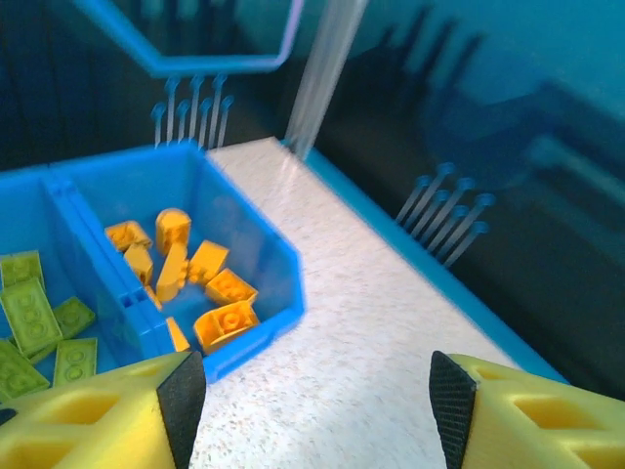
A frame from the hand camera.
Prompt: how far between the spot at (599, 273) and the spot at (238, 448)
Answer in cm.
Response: ~46.3 centimeters

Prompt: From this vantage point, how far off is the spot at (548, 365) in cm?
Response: ~54.2 centimeters

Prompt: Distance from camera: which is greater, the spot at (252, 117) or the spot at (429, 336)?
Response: the spot at (252, 117)

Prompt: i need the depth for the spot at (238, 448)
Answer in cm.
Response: ~34.3 centimeters

